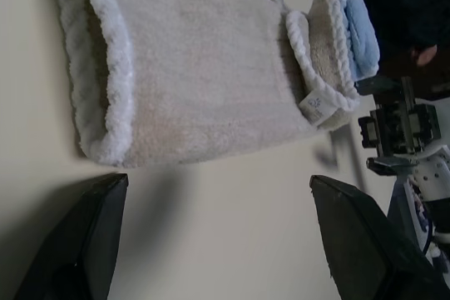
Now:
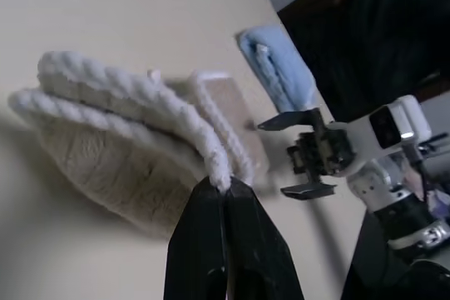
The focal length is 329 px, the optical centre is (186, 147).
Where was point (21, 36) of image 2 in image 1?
out of view
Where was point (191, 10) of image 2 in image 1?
out of view
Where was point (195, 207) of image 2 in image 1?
on the gripper
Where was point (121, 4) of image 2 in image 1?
out of view
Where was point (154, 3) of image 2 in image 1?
out of view
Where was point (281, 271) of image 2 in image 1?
on the gripper
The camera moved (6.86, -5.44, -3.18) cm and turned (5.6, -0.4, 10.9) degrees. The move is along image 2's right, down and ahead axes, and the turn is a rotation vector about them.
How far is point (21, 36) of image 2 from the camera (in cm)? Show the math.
Match in image 1: out of view, so can't triangulate
Depth by eye ≈ 24.6 cm
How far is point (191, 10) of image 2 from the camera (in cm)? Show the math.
Match in image 1: out of view, so can't triangulate
Depth by eye ≈ 47.4 cm
